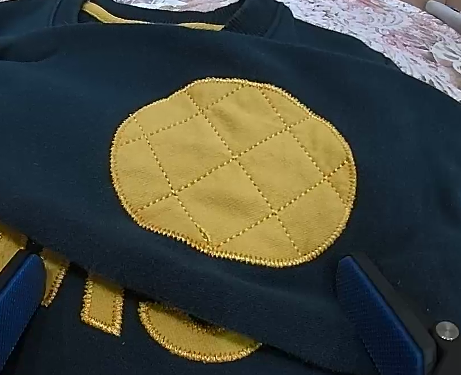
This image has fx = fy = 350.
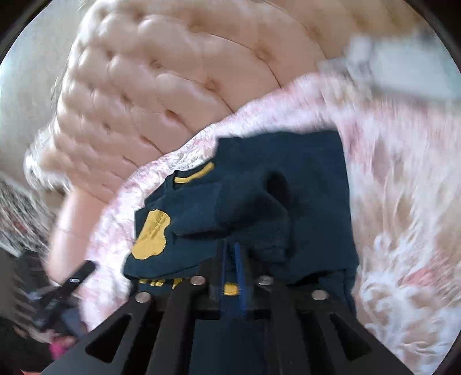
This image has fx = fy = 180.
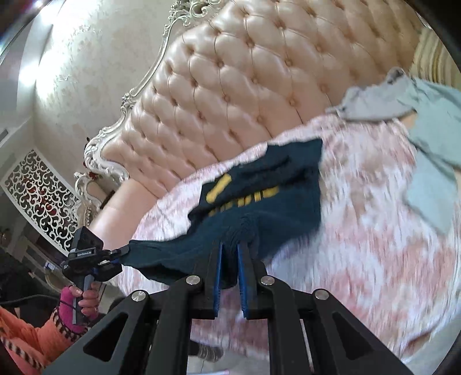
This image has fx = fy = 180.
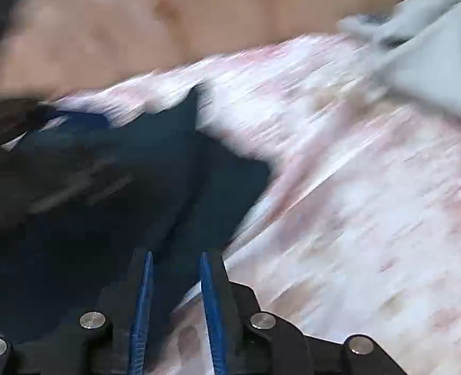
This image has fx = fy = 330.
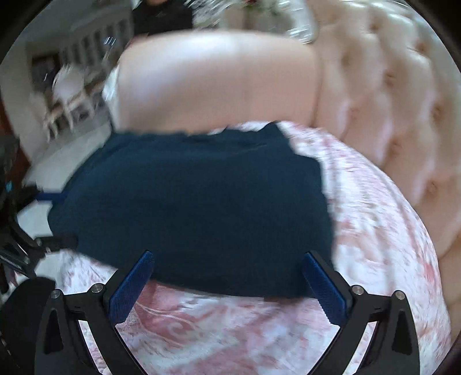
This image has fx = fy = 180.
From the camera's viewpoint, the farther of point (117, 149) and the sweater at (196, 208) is point (117, 149).
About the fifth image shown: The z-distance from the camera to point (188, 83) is 27.8 cm.
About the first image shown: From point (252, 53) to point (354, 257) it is 9.6 cm.
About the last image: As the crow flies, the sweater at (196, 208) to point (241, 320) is 8.8 cm.
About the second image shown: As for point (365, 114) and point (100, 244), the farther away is point (100, 244).
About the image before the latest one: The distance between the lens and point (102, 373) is 6.0 cm.
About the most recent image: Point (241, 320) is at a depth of 9.7 cm.
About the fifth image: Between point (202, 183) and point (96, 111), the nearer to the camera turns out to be point (202, 183).
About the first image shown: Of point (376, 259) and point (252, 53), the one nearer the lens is point (376, 259).
